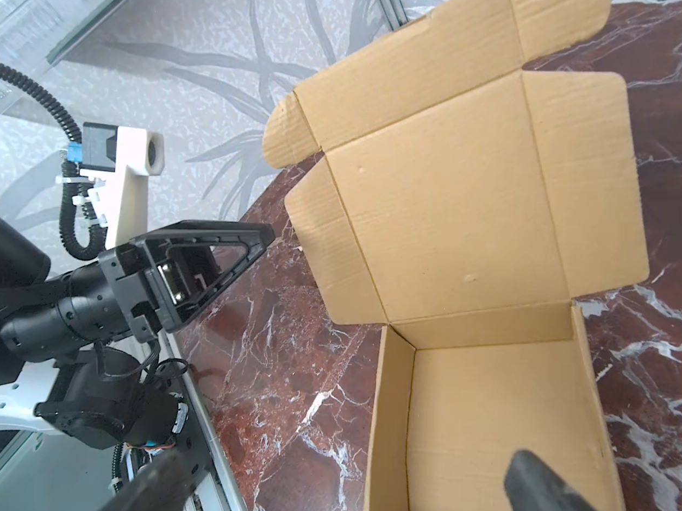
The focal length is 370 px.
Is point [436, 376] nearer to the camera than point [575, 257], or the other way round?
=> point [575, 257]
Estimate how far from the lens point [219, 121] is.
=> 27.2 in
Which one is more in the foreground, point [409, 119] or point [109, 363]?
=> point [409, 119]
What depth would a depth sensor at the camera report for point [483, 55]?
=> 8.5 in
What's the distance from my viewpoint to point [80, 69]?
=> 21.9 in
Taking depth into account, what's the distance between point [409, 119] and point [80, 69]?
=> 22.2 in
